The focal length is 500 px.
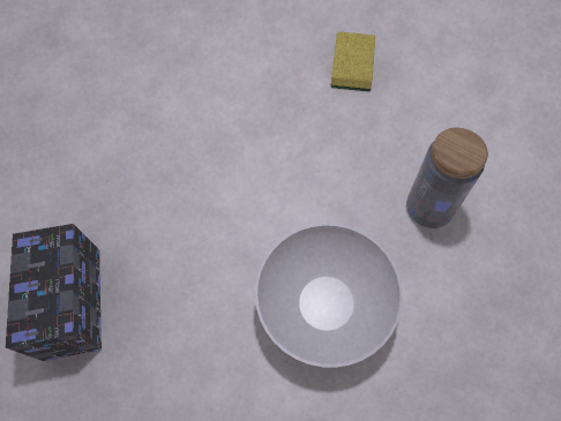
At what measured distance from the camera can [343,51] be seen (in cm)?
76.8

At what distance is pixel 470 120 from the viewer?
2.418 ft

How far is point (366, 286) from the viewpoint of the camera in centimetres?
62.2

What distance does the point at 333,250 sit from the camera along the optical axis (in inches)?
25.00

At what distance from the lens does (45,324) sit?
0.540 metres

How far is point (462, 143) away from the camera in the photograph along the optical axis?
1.789 ft

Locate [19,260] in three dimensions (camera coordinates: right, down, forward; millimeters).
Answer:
(-287, 54, 572)

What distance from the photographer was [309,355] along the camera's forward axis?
573 mm

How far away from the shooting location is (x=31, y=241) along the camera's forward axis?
1.906 ft

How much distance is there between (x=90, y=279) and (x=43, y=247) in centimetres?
6.8

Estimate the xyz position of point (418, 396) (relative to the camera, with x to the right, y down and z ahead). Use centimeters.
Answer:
(15.9, 21.4, 57.6)

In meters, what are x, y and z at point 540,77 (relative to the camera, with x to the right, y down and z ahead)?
(0.410, -0.209, 0.768)

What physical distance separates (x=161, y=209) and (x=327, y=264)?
0.237 m

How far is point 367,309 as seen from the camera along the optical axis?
0.612 metres
